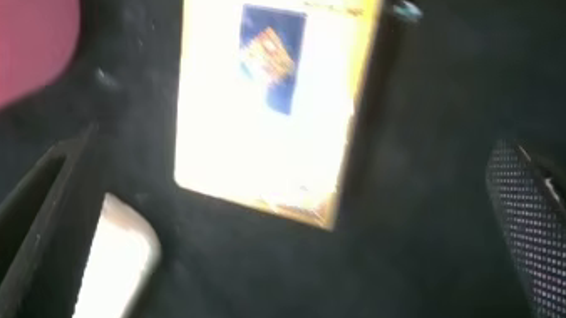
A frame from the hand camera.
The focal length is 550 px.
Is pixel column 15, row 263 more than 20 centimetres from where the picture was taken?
No

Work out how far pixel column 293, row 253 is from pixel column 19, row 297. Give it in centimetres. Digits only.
15.3

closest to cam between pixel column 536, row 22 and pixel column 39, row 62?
pixel column 536, row 22

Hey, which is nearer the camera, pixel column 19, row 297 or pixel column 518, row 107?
pixel column 19, row 297

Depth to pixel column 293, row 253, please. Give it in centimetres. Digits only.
22.5

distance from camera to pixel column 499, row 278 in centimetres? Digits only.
20.2

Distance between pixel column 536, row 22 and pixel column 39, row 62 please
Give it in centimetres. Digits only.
16.4

